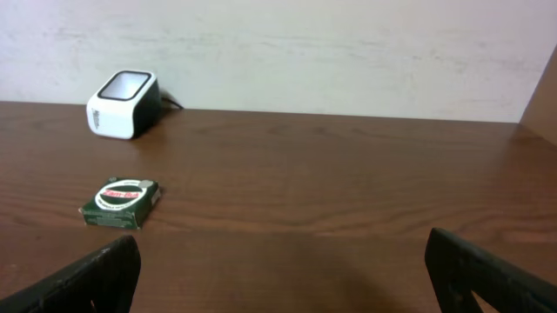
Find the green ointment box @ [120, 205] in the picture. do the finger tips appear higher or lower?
lower
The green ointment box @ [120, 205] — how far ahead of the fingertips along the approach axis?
7.5 inches
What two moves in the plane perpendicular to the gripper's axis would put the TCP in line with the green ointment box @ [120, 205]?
6.9 inches to the left, 4.4 inches down
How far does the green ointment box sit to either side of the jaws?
6.9 inches to the left
